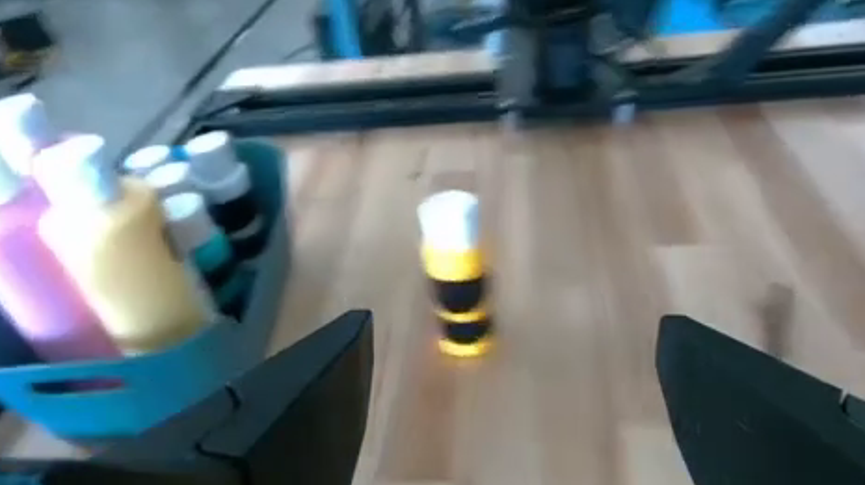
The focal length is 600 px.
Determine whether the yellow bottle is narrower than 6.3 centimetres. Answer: Yep
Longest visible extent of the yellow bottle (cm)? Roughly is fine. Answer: The estimated length of the yellow bottle is 11 centimetres.
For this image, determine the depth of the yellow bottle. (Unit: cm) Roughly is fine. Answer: The yellow bottle sits 26 centimetres from the camera.
